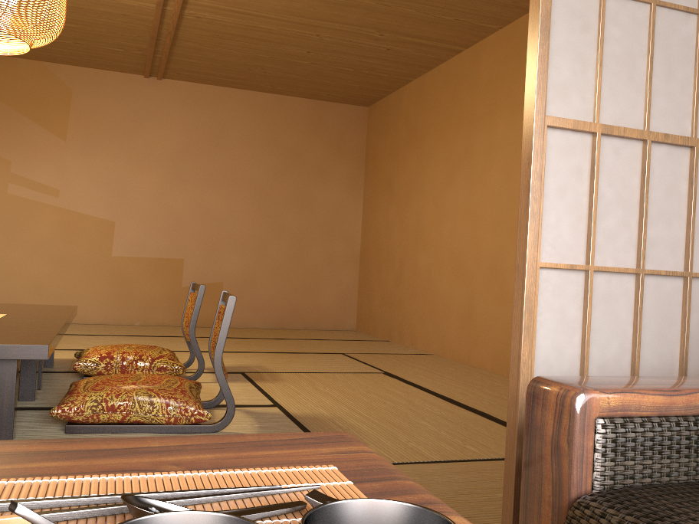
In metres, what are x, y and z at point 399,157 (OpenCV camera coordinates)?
(0.49, -1.02, 6.66)

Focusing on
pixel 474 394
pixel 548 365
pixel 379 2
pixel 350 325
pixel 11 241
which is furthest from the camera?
pixel 350 325

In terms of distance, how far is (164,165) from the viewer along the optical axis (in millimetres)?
6872

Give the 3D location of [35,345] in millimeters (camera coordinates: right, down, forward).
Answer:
(-1068, 286, 2310)

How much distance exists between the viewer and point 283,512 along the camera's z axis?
46cm

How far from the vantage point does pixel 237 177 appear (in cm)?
712

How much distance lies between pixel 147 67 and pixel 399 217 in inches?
110

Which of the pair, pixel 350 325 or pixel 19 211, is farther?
pixel 350 325

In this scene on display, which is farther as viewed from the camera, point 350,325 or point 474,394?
point 350,325

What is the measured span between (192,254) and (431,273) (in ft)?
8.48

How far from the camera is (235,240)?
280 inches

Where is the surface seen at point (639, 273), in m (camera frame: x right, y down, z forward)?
(0.63, 0.02, 1.47)

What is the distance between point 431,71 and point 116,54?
2840 millimetres

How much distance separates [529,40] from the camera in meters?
1.40

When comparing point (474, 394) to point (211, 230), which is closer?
point (474, 394)

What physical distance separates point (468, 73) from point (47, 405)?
396 centimetres

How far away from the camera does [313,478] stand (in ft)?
1.80

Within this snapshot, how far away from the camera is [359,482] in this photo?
1.80 feet

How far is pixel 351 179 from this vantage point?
24.7 ft

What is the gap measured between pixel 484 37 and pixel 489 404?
293cm

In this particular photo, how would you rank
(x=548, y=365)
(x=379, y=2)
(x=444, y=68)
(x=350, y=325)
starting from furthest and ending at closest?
(x=350, y=325) > (x=444, y=68) > (x=379, y=2) > (x=548, y=365)

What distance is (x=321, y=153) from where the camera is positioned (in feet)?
24.3

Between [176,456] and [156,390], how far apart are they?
220 cm
